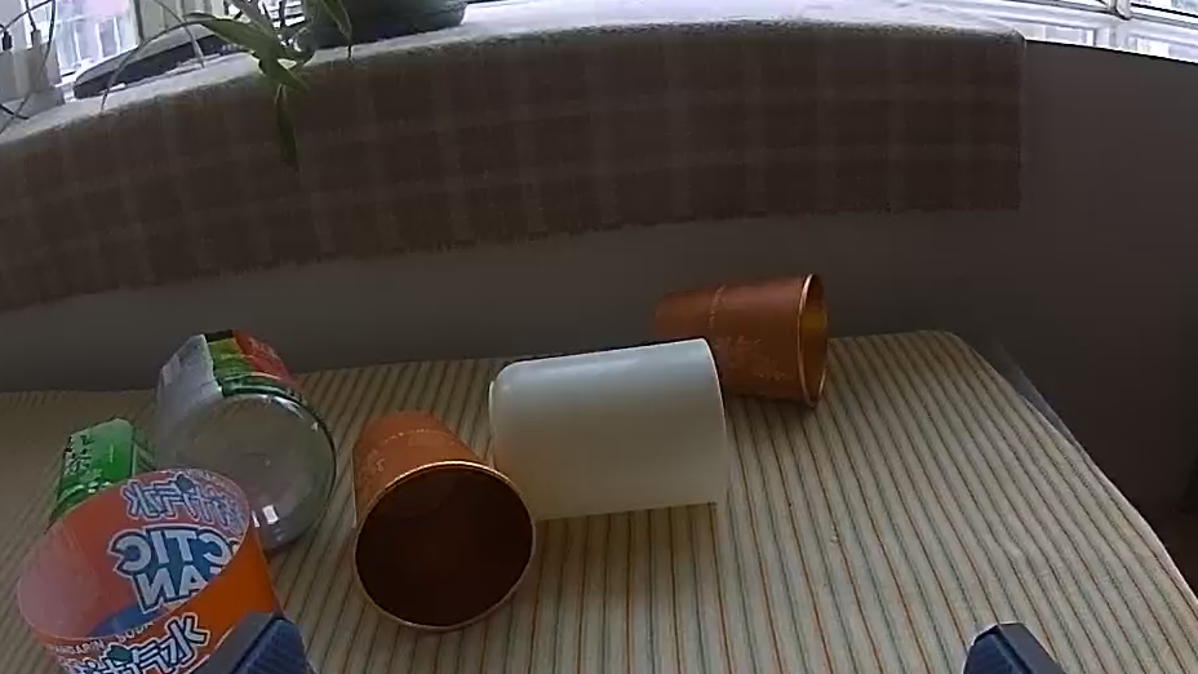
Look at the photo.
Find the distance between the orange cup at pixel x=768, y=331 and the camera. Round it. 0.41 m
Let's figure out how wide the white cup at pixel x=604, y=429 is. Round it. 0.07 m
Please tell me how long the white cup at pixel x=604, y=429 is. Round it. 0.10 m
